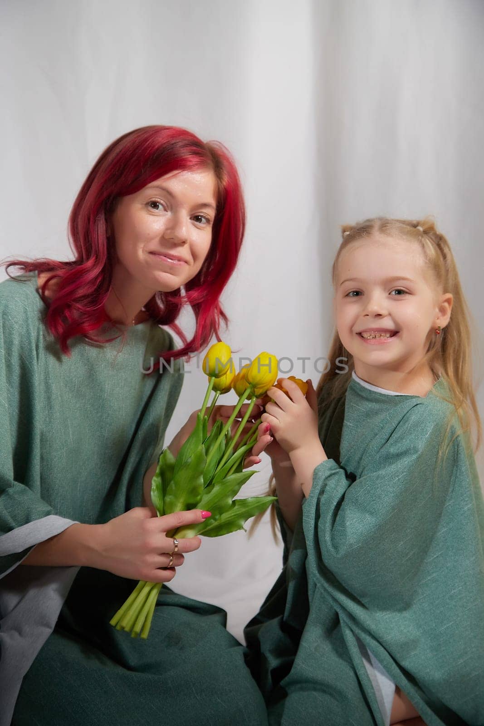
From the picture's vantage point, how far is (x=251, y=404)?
3.69 feet

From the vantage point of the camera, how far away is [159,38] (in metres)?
1.44

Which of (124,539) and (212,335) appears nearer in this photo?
(124,539)

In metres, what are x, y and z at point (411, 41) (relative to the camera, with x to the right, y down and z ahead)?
(0.30, -0.57, 1.36)

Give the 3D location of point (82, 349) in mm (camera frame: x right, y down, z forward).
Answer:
(-263, -23, 1261)

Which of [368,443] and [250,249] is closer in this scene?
[368,443]

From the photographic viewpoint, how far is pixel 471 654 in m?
1.07

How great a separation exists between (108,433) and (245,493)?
1.64 ft

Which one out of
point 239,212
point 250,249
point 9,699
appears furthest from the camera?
point 250,249

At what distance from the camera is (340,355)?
4.29 ft

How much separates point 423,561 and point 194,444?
0.37 meters

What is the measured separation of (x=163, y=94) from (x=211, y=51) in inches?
4.7

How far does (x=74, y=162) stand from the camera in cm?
149

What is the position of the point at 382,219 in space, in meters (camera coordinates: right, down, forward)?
(0.21, -0.22, 1.16)

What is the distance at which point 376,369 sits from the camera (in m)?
1.15

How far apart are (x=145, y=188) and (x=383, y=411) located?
50cm

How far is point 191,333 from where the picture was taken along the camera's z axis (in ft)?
5.35

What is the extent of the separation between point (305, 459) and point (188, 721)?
15.6 inches

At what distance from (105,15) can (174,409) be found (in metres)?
0.76

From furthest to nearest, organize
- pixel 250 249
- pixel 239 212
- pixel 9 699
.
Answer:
pixel 250 249, pixel 239 212, pixel 9 699

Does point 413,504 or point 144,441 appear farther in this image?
point 144,441

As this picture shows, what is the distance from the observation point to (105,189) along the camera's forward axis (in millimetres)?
1219

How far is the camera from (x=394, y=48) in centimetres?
138
